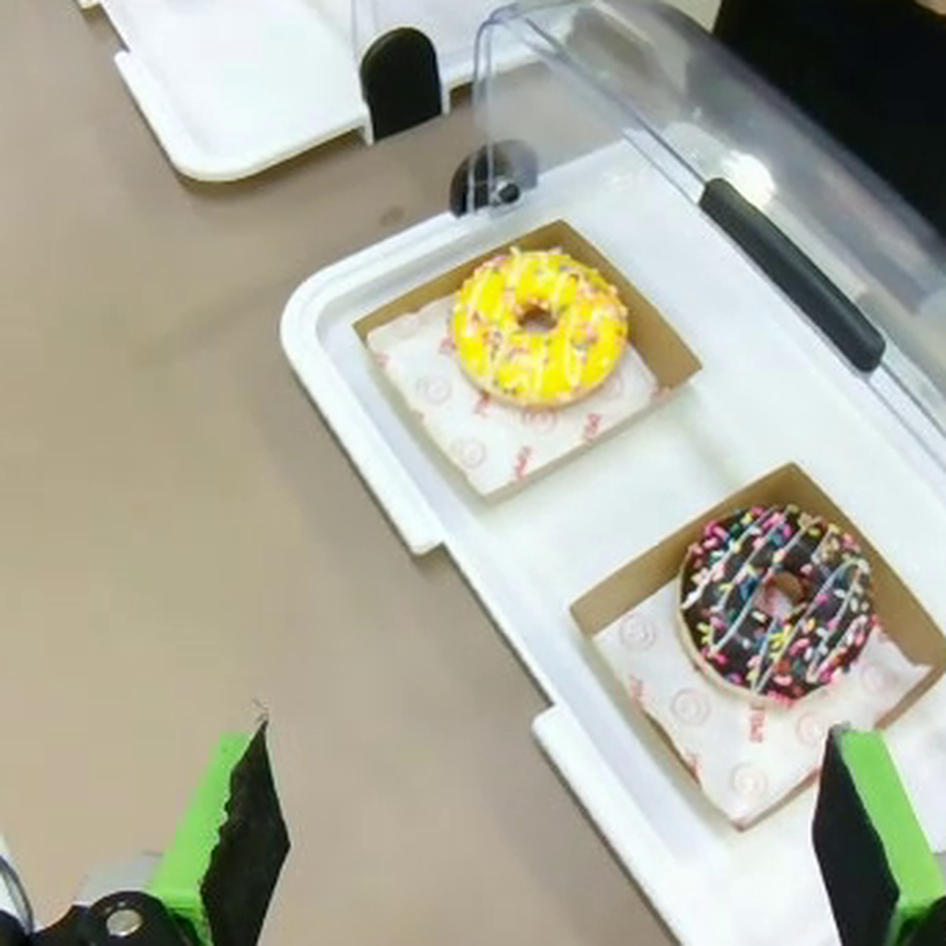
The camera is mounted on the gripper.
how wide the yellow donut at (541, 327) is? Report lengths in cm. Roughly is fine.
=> Maybe 9 cm.
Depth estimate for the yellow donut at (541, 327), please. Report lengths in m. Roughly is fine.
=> Looks like 0.53 m.
